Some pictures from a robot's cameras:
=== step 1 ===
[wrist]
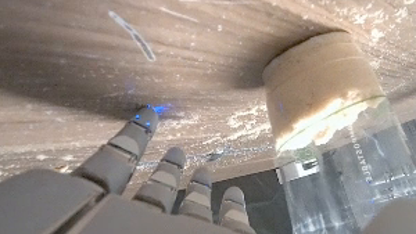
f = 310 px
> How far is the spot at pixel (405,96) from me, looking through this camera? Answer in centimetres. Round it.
44 cm.
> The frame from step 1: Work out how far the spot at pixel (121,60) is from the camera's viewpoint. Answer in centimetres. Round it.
14 cm.
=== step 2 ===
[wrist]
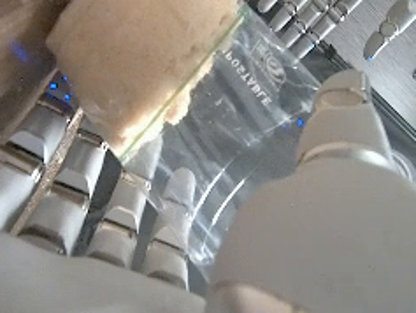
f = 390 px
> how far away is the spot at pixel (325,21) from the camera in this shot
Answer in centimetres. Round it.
45 cm.
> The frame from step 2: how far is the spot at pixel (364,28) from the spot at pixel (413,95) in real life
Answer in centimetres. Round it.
42 cm.
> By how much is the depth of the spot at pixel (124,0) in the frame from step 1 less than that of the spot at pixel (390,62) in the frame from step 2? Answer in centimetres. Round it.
203 cm.
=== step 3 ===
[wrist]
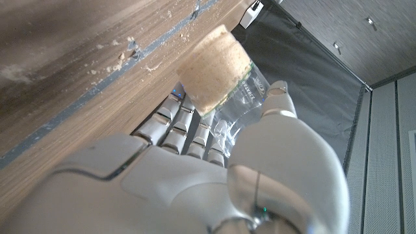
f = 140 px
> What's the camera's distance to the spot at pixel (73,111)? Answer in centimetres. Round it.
20 cm.
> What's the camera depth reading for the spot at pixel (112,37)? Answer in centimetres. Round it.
18 cm.
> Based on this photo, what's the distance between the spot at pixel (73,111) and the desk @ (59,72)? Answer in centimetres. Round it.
7 cm.
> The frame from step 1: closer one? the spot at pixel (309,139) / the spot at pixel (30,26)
The spot at pixel (30,26).
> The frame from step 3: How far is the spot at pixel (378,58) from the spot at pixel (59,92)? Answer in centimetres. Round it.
252 cm.
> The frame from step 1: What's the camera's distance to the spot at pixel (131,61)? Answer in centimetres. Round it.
15 cm.
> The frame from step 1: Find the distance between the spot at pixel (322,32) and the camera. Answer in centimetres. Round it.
17 cm.
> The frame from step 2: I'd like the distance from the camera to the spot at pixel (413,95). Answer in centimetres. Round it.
219 cm.
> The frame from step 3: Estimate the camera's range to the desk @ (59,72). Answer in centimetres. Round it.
15 cm.
